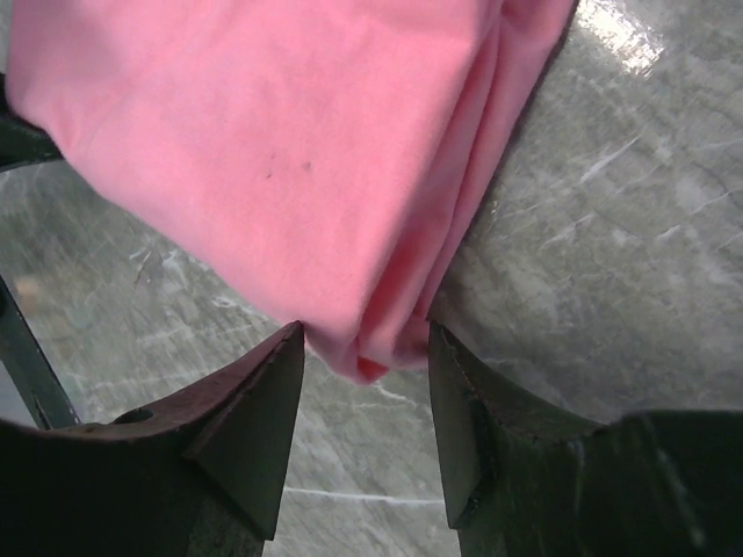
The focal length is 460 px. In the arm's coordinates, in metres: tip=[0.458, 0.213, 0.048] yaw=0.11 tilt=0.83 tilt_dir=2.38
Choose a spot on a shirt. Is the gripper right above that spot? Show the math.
Shirt: pixel (291, 139)
Spot straight below the gripper: (364, 332)
Offset right in the picture ≈ -0.024 m
Offset up in the picture ≈ 0.061 m
Picture right, in the arm's axes = (cos(yaw), sin(yaw)) = (cos(0.11), sin(0.11)) = (0.994, 0.110)
Picture up, in the arm's axes = (-sin(yaw), cos(yaw)) = (-0.110, 0.994)
Move = offset right × picture right + offset up × picture up = -0.024 × (0.994, 0.110) + 0.061 × (-0.110, 0.994) = (-0.031, 0.058) m
Target = tip + move = (0.458, 0.213) + (-0.031, 0.058) = (0.427, 0.271) m
Length of the move = √((-0.031)² + 0.058²) = 0.066 m
Lined up (within 0.02 m)? 0.066 ≥ 0.02, so no
